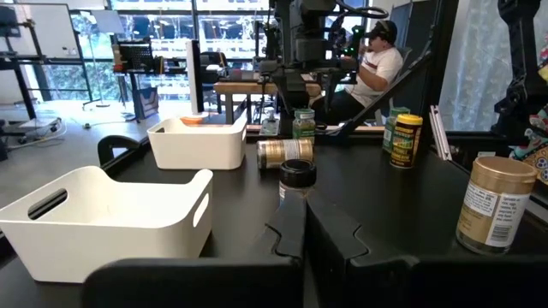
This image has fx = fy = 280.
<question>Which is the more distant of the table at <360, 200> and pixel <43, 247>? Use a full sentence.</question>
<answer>Between pixel <43, 247> and the table at <360, 200>, the one that lies farther from the camera is the table at <360, 200>.</answer>
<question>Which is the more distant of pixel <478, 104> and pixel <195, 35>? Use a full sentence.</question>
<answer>Between pixel <195, 35> and pixel <478, 104>, the one that lies farther from the camera is pixel <195, 35>.</answer>
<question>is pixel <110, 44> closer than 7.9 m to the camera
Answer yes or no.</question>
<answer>yes</answer>
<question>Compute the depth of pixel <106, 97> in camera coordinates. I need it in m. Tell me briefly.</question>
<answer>Looking through the camera, pixel <106, 97> is about 3.67 m away.</answer>
